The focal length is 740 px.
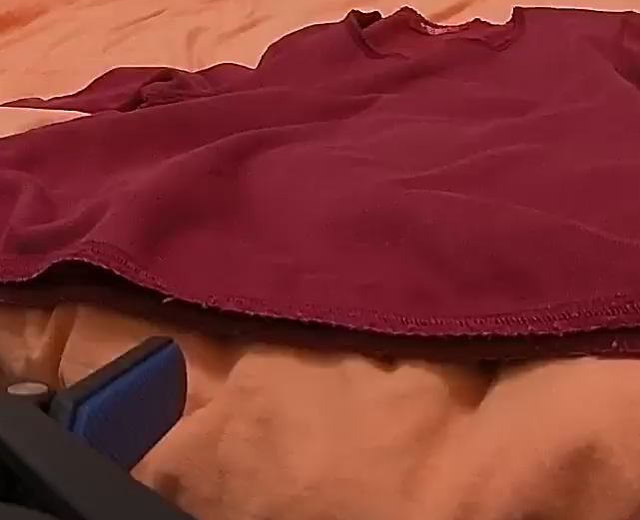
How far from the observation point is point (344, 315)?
7.89 inches

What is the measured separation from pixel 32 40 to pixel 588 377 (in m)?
0.981

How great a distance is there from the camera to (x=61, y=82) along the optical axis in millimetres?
799

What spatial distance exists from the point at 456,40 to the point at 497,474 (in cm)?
48.6

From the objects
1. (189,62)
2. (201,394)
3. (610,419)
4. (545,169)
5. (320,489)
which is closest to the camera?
(610,419)

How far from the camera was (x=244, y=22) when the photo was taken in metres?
0.876

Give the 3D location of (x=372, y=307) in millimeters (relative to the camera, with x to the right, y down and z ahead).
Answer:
(14, 13, 203)

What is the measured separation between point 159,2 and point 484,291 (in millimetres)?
986

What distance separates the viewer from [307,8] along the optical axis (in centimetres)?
87.9

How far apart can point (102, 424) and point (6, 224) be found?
0.652 feet

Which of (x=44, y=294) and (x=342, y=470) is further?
(x=44, y=294)

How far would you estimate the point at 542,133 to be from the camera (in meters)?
0.342

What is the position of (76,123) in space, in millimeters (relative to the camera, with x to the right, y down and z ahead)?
(-128, -67, 366)

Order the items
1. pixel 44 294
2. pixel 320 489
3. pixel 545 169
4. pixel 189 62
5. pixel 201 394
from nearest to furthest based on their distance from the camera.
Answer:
pixel 320 489, pixel 201 394, pixel 44 294, pixel 545 169, pixel 189 62

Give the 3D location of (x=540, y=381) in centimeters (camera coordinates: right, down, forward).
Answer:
(5.3, 3.1, 17.4)

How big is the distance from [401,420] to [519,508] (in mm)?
39

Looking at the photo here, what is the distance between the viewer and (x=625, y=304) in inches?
6.82

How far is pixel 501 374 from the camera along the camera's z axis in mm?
186

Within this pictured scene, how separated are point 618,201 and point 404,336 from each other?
0.100 m

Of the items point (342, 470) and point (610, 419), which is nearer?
point (610, 419)

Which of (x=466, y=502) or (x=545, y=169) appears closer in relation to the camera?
(x=466, y=502)

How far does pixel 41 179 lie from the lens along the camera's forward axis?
0.992ft

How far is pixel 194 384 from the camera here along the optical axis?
0.210m
